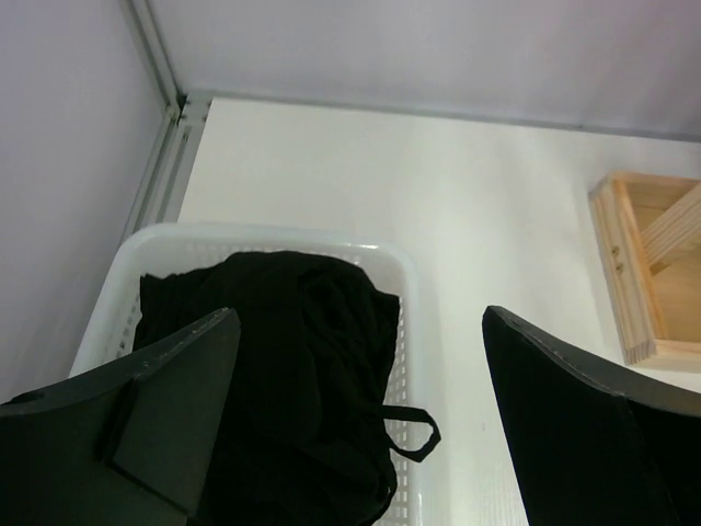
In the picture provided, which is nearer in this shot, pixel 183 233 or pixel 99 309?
pixel 99 309

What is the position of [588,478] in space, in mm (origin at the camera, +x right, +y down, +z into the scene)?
(44, 40, 80)

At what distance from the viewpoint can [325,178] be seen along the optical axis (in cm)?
55.9

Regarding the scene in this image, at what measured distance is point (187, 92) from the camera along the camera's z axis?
635 millimetres

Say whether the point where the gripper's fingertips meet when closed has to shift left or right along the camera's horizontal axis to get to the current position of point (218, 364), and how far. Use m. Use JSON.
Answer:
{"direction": "left", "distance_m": 0.043}

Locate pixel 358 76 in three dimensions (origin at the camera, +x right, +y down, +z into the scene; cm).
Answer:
(0.4, -26.4, 60.0)

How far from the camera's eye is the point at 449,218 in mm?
542

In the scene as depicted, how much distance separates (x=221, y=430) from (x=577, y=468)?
25.4 centimetres

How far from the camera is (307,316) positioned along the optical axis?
0.289m

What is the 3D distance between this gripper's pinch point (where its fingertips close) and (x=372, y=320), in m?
0.199

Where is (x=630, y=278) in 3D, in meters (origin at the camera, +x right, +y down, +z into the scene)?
(0.306, 0.017, 0.473)

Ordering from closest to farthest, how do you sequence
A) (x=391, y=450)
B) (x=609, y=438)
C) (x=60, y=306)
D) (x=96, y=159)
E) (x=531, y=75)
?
1. (x=609, y=438)
2. (x=391, y=450)
3. (x=60, y=306)
4. (x=96, y=159)
5. (x=531, y=75)

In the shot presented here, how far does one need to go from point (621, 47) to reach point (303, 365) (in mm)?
572

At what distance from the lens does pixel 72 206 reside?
43.6cm

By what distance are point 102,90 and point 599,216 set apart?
0.612 m

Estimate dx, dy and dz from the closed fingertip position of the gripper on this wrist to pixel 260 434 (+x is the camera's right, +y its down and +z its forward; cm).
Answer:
(-6.4, 9.2, 12.9)

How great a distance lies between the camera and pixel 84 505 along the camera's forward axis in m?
0.072

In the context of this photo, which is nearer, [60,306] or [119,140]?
[60,306]

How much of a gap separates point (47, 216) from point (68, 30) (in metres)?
0.181

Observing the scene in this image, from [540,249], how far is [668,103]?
31.8cm

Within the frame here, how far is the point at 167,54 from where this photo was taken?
0.582 metres

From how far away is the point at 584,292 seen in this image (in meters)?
0.504

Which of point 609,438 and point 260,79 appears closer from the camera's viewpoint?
point 609,438

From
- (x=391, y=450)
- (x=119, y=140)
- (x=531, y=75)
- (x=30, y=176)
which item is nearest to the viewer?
(x=391, y=450)

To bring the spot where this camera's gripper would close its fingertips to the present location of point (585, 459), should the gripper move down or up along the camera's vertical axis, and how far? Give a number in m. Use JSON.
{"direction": "down", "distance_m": 0.018}

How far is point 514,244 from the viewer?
52.9 cm

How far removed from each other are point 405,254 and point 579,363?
30.4cm
